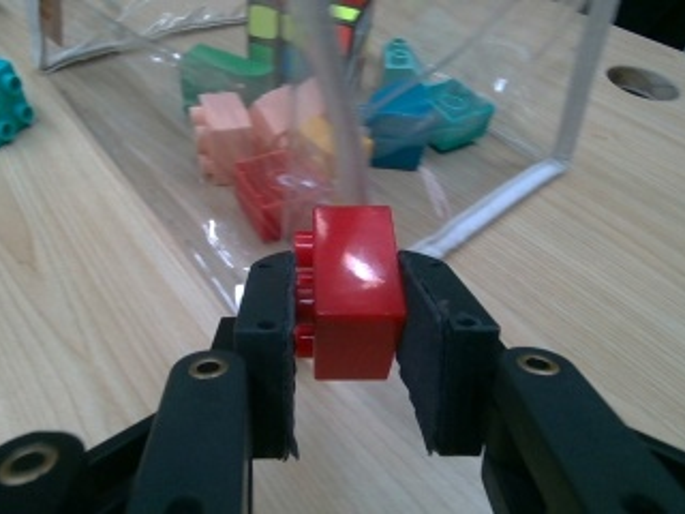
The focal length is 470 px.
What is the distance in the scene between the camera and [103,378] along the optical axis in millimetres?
152

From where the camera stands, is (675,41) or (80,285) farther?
(675,41)

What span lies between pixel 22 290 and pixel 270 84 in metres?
0.148

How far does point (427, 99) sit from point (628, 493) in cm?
21.4

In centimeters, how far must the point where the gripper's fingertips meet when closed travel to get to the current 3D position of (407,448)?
7.1

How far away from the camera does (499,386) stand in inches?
2.80

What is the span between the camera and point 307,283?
10.3 centimetres

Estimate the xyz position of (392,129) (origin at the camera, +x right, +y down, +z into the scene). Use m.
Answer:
(0.024, -0.062, 0.230)

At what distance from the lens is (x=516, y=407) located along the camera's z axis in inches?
2.57

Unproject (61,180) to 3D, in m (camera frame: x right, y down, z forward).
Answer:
(-0.133, -0.036, 0.210)

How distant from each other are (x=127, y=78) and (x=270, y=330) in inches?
10.39

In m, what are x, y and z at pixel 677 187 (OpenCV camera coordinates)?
(0.184, -0.038, 0.269)

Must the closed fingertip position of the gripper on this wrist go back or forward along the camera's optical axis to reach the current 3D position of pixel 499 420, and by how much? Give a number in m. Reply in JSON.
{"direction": "back", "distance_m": 0.041}

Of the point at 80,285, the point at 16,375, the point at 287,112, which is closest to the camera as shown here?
the point at 16,375

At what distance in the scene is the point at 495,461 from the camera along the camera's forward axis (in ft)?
0.240

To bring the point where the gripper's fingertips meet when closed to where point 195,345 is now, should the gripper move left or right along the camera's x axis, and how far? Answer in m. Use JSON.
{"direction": "left", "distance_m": 0.053}

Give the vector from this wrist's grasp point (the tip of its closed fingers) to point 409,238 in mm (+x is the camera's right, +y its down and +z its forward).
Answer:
(30, -15, 102)

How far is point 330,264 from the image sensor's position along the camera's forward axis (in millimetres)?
101

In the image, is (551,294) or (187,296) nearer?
(187,296)

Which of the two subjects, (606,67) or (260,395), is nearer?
(260,395)

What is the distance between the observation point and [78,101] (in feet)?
0.825

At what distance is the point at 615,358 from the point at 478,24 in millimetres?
306

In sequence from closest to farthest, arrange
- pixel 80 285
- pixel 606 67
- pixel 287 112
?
pixel 80 285, pixel 287 112, pixel 606 67

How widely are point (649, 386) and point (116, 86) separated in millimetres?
302

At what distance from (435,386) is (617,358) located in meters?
0.143

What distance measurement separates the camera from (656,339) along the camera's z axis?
197 mm

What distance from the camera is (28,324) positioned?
161 mm
